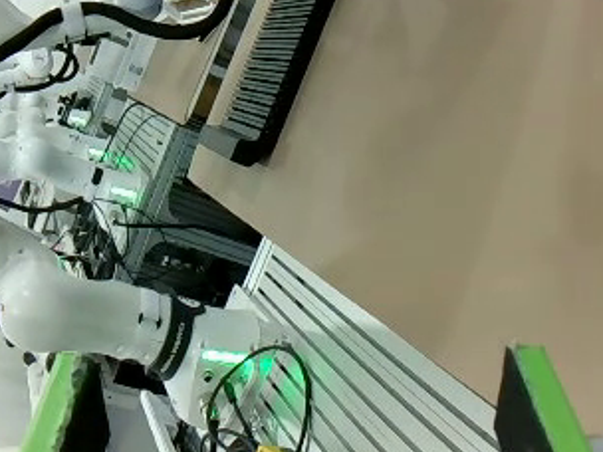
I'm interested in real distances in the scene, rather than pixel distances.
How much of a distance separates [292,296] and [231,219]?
123.1cm

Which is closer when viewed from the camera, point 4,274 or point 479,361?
point 479,361

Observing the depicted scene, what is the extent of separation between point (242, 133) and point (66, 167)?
122.7cm

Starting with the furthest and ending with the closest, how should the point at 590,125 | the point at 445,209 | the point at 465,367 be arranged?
the point at 445,209, the point at 465,367, the point at 590,125

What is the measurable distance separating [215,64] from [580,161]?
164.3 cm

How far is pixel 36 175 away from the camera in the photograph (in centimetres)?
196.0

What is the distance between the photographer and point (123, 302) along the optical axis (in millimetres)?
998

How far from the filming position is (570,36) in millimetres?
479

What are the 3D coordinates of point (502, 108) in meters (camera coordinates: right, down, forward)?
(0.154, -0.088, 0.526)

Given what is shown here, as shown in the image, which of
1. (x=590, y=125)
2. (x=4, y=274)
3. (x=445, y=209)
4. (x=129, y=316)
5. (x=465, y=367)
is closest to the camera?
(x=590, y=125)

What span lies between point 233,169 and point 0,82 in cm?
135.3

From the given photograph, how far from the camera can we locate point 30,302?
91.5 cm

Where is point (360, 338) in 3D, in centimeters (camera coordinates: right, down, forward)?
(7.3, 14.0, 88.0)

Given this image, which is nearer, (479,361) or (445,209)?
(479,361)

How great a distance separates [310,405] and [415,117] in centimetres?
44.1

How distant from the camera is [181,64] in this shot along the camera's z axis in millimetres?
2248

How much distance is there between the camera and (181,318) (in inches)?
40.58

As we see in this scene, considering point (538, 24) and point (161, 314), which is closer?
point (538, 24)

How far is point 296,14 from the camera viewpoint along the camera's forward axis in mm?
914

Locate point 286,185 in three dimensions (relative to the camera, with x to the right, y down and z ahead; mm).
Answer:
(-17, -47, 831)

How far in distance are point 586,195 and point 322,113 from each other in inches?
16.77

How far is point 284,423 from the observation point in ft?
3.12

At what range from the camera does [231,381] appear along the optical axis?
40.94 inches
